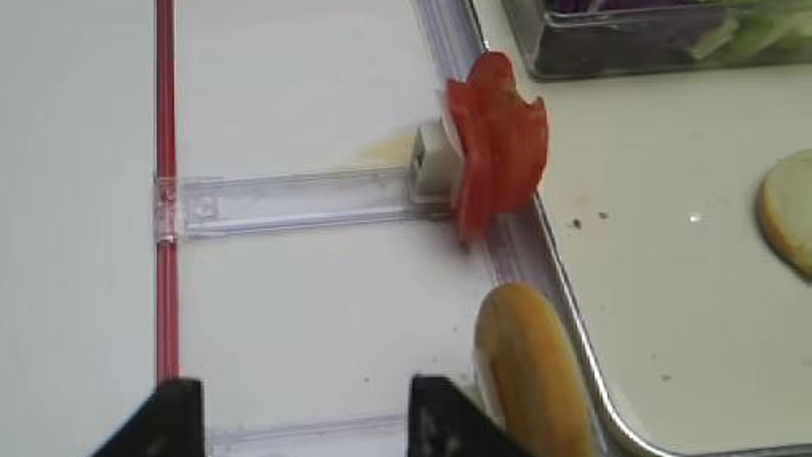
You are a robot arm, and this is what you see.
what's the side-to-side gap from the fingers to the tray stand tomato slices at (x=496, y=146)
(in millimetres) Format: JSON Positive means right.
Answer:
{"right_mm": 92}
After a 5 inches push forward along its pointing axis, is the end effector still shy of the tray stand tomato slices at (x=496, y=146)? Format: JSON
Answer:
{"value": true}
